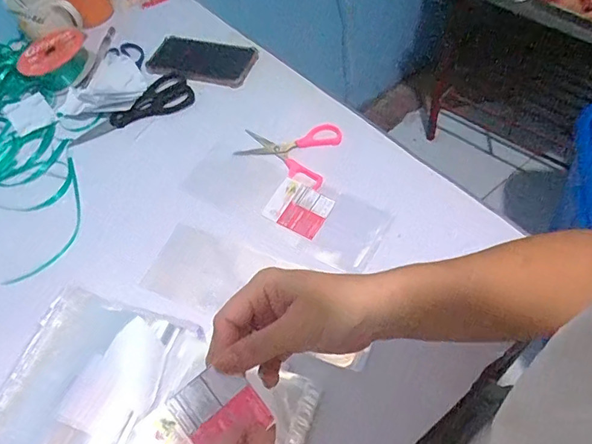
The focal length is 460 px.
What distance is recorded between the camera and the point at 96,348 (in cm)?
45.5

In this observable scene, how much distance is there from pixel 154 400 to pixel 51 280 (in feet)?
0.730

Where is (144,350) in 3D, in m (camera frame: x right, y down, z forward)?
(-0.143, 0.121, 0.437)

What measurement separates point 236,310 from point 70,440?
216 mm

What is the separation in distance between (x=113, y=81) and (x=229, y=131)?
22.5cm

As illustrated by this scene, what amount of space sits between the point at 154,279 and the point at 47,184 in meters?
0.237

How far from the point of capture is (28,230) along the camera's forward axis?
23.83 inches

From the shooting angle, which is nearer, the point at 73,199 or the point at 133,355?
the point at 133,355

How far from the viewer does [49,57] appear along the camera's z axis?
73.8 centimetres

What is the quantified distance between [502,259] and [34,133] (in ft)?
2.155

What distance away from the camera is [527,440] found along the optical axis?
0.844 ft

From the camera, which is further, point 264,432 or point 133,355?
point 133,355

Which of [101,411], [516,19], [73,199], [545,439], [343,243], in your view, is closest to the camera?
[545,439]

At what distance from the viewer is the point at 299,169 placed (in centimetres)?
58.2

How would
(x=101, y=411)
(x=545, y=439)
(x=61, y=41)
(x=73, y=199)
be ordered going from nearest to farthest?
(x=545, y=439)
(x=101, y=411)
(x=73, y=199)
(x=61, y=41)

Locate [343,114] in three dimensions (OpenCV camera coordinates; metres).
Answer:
(0.065, -0.147, 0.638)

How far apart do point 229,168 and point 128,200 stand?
139 millimetres

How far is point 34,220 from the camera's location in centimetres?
61.2

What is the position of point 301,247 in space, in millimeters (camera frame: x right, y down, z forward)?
(6, 29, 527)

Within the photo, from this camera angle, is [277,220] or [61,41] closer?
[277,220]

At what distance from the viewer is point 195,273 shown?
536 mm

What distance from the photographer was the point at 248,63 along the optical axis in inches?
27.73

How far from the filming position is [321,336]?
30.3cm
